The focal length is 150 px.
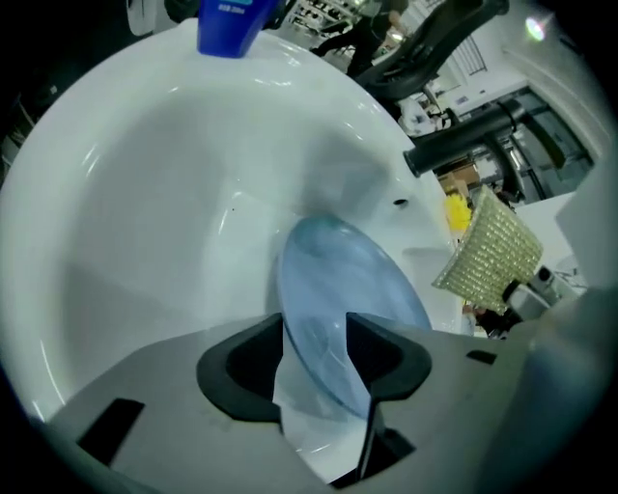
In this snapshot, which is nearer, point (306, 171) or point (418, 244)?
point (306, 171)

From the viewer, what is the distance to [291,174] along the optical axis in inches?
5.49

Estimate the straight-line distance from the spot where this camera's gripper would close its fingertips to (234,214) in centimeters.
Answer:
12.7

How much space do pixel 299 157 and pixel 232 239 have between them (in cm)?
10.4

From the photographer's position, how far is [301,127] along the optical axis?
10.2cm

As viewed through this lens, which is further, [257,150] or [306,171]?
[306,171]

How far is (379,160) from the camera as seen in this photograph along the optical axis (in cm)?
13.8

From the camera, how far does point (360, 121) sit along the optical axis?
4.80 inches

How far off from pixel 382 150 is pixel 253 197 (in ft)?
0.52

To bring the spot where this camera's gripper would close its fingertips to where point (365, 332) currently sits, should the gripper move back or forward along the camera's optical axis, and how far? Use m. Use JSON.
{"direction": "back", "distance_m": 0.042}

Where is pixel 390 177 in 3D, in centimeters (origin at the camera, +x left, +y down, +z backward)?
(-9.2, -8.1, -15.1)

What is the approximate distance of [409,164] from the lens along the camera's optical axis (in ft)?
0.54

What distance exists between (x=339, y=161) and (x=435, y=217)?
8.89 inches

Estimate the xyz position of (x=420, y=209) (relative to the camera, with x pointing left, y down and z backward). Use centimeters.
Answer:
(-17.0, -5.6, -19.5)

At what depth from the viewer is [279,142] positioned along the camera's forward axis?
0.11m

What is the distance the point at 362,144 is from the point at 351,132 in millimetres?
16

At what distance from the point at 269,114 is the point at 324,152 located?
60mm

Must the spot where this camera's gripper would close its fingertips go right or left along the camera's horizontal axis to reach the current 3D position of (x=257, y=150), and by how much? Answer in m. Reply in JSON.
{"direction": "left", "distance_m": 0.058}

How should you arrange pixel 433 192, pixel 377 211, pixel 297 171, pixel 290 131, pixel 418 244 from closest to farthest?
pixel 290 131 → pixel 297 171 → pixel 377 211 → pixel 433 192 → pixel 418 244

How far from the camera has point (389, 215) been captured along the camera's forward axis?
20.5 centimetres

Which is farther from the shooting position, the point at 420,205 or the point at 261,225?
the point at 420,205

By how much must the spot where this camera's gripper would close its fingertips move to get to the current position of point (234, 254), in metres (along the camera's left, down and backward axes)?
(0.085, -0.044, -0.023)

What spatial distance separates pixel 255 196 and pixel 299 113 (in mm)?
95

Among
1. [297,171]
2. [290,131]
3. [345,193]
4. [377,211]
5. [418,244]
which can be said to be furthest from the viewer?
[418,244]

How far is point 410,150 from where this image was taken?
165 mm

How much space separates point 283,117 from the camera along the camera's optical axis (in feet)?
0.30

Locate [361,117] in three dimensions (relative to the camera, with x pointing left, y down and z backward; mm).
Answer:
(-53, -140, -124)
